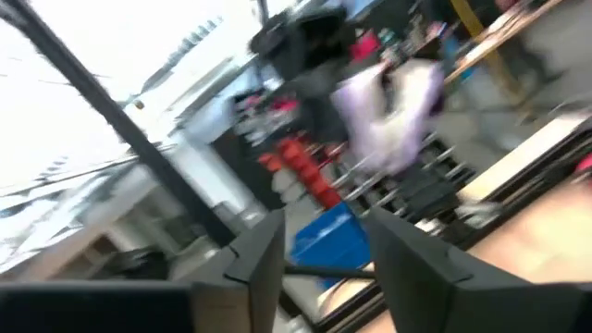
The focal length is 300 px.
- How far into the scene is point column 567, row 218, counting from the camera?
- 0.49 metres
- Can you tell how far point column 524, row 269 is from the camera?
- 0.47 metres
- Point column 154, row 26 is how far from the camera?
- 3.52 metres
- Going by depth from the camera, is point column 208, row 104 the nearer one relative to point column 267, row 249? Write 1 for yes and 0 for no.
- 0
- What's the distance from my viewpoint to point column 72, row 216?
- 4.53 metres
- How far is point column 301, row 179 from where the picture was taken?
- 2.69 metres
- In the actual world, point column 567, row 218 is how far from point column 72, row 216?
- 5.65 metres
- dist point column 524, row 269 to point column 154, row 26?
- 4.12 metres
